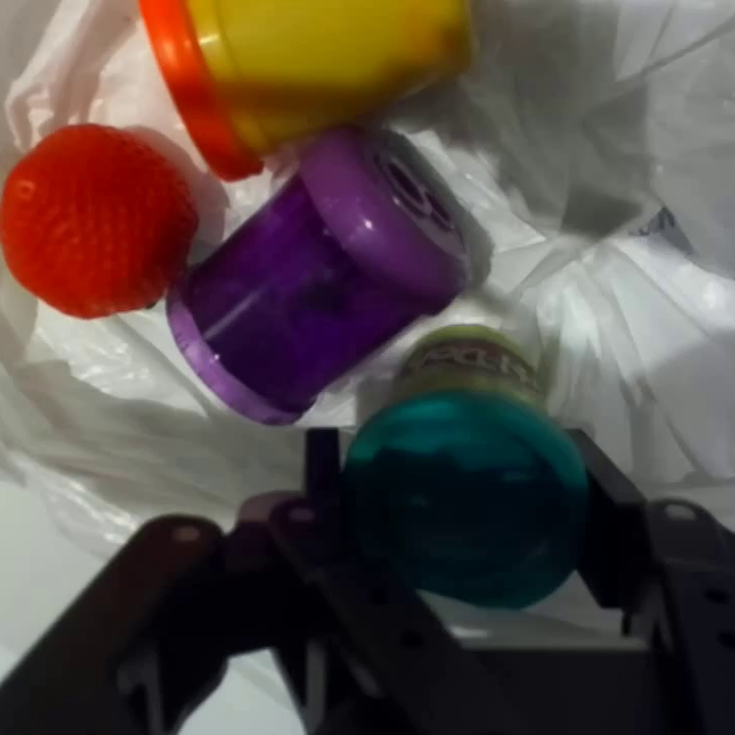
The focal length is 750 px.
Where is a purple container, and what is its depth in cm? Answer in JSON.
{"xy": [345, 261], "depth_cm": 15.4}
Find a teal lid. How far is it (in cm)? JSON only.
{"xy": [463, 471], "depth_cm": 14.5}
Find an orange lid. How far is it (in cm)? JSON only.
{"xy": [191, 100], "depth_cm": 13.6}
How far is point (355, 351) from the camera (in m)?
0.17
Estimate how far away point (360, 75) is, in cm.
13.9
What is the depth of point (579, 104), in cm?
16.2
